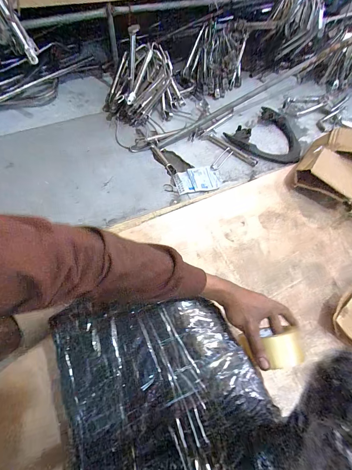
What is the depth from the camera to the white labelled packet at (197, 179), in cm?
90.6
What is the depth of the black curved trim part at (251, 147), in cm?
102.4
